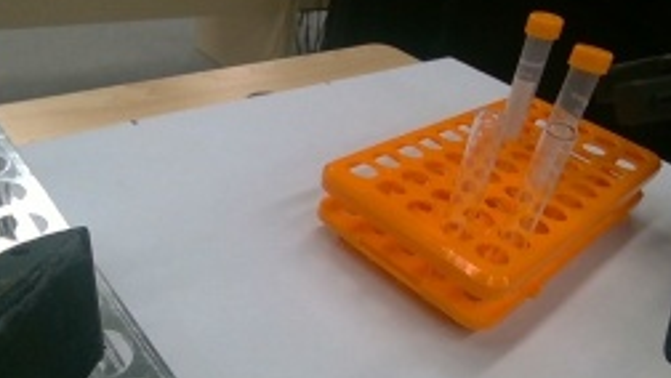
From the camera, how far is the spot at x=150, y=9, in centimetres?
167.4 cm
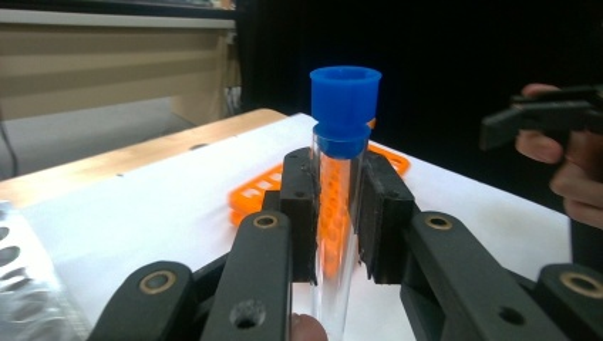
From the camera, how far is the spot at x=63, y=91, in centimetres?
130.0 cm
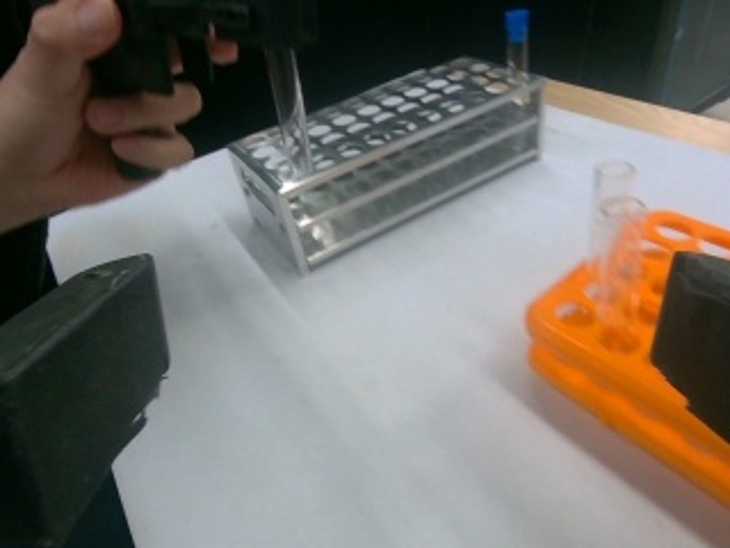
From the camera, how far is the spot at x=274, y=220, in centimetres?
36.0 cm
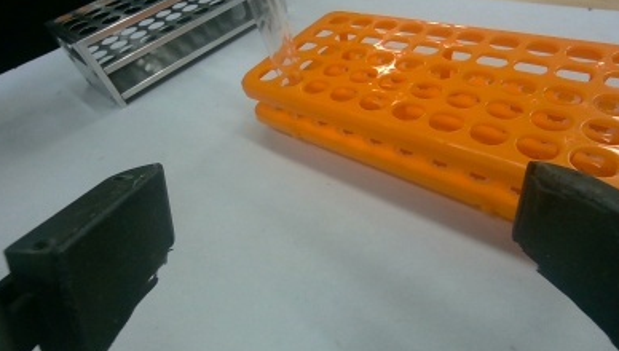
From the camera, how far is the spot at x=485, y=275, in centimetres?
17.2 cm
